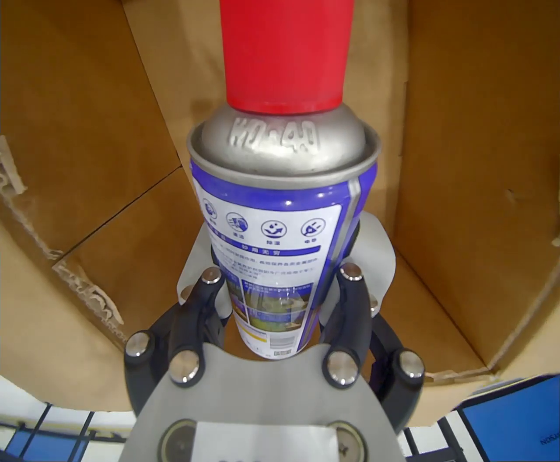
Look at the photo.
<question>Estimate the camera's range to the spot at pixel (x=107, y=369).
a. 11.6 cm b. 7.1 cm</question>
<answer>a. 11.6 cm</answer>
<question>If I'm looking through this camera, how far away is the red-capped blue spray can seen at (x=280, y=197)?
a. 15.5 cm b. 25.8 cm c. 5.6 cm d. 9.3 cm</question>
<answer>c. 5.6 cm</answer>
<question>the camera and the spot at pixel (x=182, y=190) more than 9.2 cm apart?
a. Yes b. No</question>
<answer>a. Yes</answer>
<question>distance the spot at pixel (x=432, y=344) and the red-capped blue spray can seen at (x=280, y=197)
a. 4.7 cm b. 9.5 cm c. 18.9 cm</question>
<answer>c. 18.9 cm</answer>
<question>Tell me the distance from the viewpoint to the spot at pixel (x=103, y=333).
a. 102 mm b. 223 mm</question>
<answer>a. 102 mm</answer>
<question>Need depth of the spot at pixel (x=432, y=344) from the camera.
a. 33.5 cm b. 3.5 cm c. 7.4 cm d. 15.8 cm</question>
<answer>d. 15.8 cm</answer>
